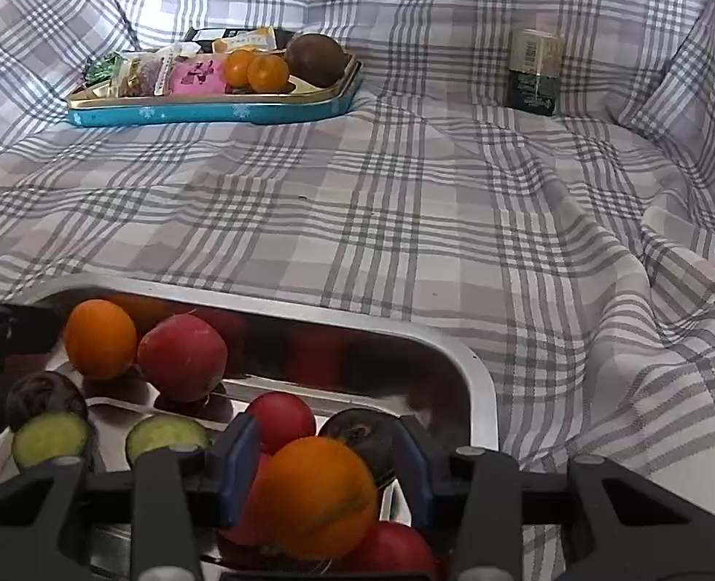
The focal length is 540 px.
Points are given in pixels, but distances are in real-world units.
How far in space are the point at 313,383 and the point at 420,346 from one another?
56 millimetres

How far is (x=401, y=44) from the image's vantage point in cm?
60.5

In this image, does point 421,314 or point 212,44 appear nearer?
point 421,314

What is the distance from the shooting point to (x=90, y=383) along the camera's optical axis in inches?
10.14

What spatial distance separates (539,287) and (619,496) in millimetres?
239

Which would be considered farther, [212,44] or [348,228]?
[212,44]

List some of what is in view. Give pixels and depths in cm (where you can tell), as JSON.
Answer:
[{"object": "blue-sided tin tray", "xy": [206, 111], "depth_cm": 48.0}, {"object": "checked cloth", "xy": [388, 222], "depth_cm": 35.7}, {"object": "small red fruit", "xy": [283, 420], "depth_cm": 22.0}, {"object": "brown fruit", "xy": [315, 58], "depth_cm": 50.2}, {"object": "dark jar", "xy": [533, 70], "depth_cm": 52.7}, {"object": "dark plum-like fruit", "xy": [358, 431]}]

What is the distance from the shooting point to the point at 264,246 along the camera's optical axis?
0.332 metres

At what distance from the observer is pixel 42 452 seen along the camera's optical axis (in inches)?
7.19

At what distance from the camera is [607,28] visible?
0.499 meters

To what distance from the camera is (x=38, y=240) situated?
32.9 cm

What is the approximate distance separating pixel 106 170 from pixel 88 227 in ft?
0.290

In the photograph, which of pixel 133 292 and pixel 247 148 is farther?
pixel 247 148

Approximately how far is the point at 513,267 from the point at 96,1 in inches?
24.58

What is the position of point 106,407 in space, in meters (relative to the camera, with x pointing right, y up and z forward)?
(-0.124, -0.058, 0.246)

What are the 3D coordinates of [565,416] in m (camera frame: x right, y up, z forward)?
(0.095, -0.057, 0.231)

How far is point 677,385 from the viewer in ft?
0.524

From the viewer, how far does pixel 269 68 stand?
46.0 cm
